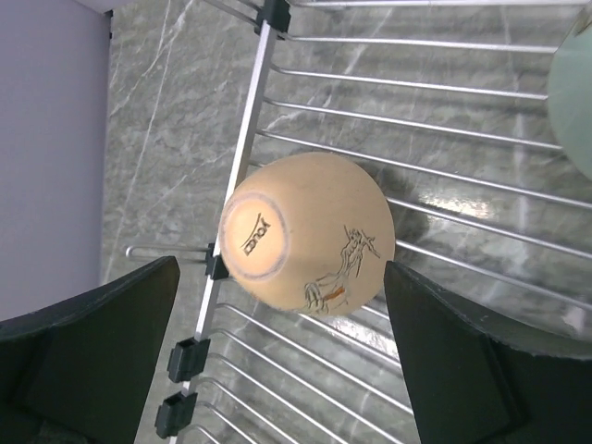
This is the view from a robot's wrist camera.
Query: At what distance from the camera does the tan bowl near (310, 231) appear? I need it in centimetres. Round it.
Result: around 18 centimetres
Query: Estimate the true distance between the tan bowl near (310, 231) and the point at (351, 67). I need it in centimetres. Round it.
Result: around 16 centimetres
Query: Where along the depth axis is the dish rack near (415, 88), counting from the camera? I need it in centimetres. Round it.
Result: around 26 centimetres
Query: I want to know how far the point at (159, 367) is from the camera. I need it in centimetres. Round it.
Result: around 42 centimetres
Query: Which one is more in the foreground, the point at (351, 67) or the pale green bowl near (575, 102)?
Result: the pale green bowl near (575, 102)
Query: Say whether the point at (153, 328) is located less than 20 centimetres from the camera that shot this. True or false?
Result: true
